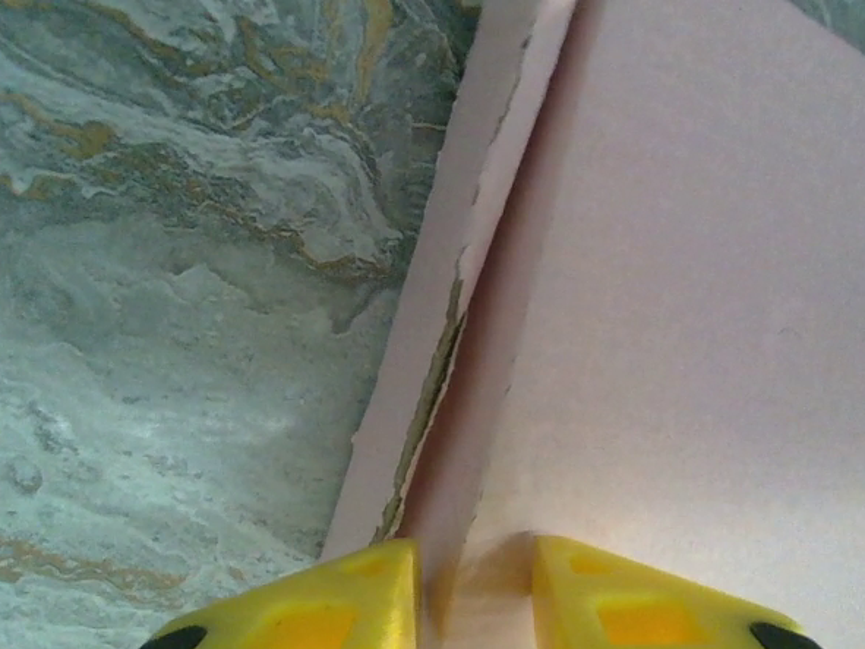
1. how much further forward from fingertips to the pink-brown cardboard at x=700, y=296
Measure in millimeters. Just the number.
48
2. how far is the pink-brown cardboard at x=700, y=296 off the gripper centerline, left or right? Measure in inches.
right 2
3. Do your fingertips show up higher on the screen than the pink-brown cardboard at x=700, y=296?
no
